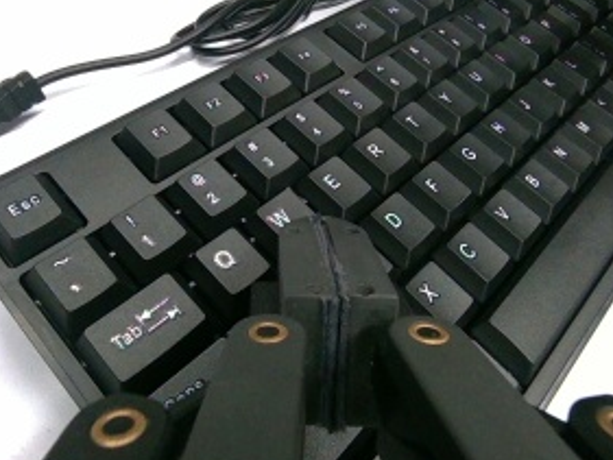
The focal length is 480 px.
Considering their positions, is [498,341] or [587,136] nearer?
[498,341]

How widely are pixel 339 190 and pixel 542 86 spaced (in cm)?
9.8

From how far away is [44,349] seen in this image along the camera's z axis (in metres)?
0.09

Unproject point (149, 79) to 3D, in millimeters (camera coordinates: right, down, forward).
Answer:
(-56, -53, 163)

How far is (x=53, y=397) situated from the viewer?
104mm

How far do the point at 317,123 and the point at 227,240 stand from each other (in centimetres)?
4.8

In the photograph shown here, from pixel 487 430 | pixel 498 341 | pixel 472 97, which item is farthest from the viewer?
pixel 472 97

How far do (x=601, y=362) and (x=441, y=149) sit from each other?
77 mm

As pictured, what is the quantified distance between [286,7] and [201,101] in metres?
0.07

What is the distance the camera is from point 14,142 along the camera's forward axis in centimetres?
13.8

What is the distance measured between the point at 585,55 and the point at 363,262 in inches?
6.40

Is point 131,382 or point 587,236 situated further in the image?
point 587,236

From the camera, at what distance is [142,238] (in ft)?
0.35

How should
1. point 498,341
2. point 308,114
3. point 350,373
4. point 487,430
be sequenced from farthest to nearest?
point 308,114, point 498,341, point 350,373, point 487,430

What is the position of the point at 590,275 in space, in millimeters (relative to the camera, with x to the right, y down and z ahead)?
(78, 13, 135)

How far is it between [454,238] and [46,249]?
0.335ft

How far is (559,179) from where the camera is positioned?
0.493ft

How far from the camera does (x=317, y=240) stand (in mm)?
93

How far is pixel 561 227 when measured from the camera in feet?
0.47

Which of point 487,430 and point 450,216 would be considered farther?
point 450,216

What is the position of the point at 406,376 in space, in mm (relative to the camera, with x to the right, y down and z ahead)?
(13, 19, 63)

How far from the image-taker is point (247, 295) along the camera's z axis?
108 millimetres

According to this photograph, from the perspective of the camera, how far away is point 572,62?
0.613 feet
